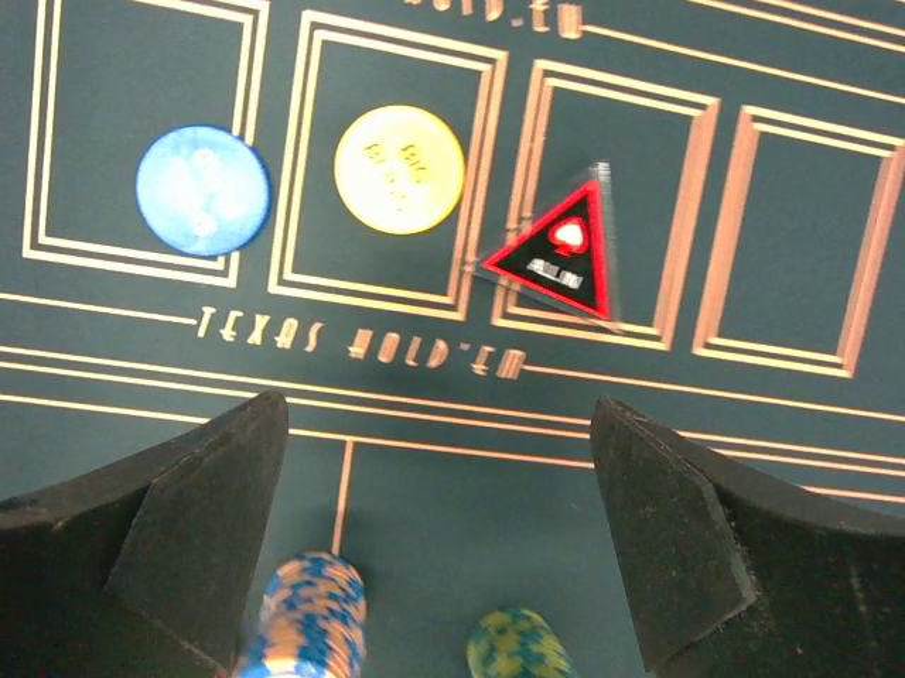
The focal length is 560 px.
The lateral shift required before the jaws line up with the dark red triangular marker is 4.6 centimeters right.
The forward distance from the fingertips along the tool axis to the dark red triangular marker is 8.7 centimeters.
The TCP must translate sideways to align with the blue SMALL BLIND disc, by 9.1 centimeters left.
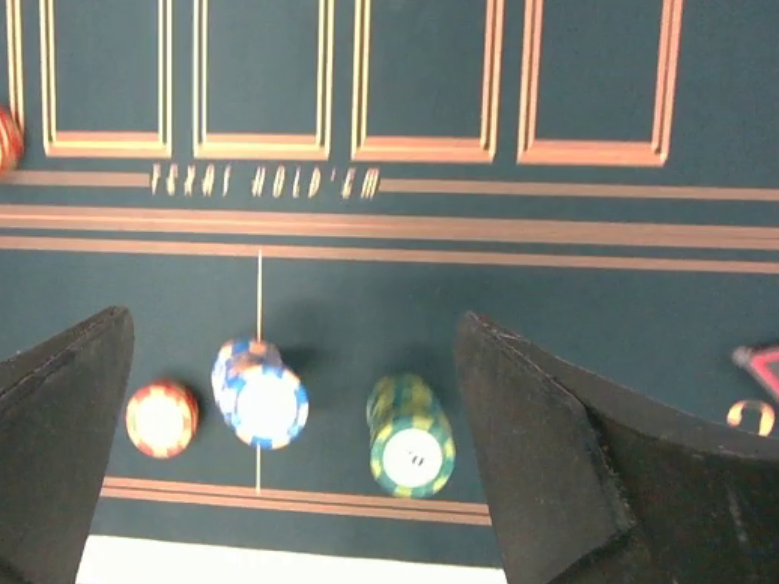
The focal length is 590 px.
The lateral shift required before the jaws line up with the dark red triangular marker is 25.3 centimeters right.
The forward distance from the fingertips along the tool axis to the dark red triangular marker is 7.5 centimeters.
